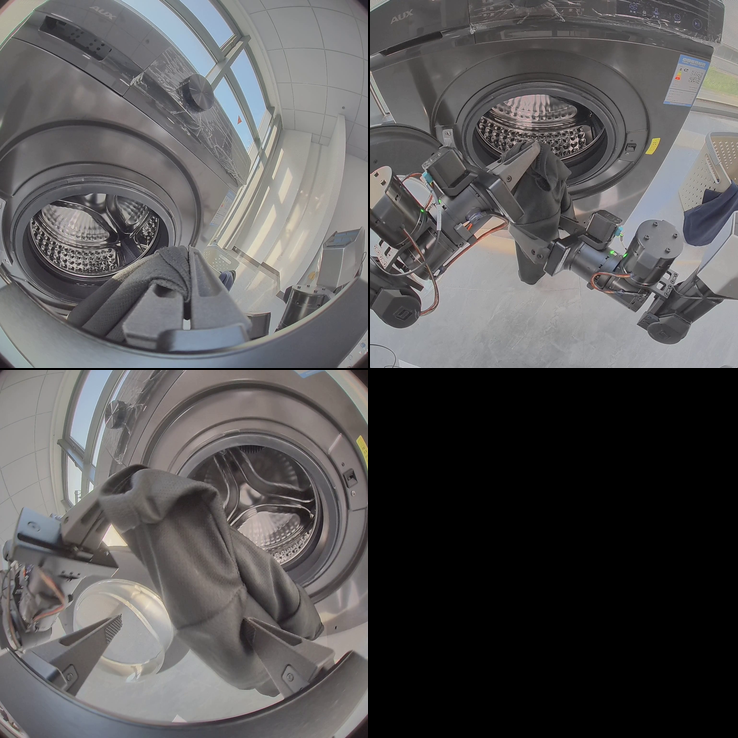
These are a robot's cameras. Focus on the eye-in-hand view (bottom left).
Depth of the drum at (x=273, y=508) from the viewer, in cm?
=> ~37.9 cm
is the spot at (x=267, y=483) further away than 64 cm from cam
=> no
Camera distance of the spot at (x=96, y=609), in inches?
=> ~10.3 in
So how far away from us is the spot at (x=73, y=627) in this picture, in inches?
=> ~9.9 in
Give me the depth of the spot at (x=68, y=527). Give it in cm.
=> ~7.1 cm
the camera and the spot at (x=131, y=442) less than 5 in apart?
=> no
